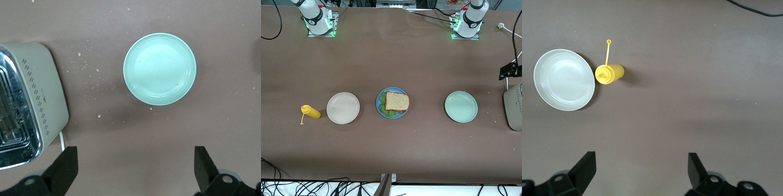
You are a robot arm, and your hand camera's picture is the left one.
Input: How much more must the gripper move forward for its fingers to be level with the toaster near (15, 104)?
Output: 20.9 cm
Input: Do we move right or left to line up with the toaster near (15, 104)?
Output: left
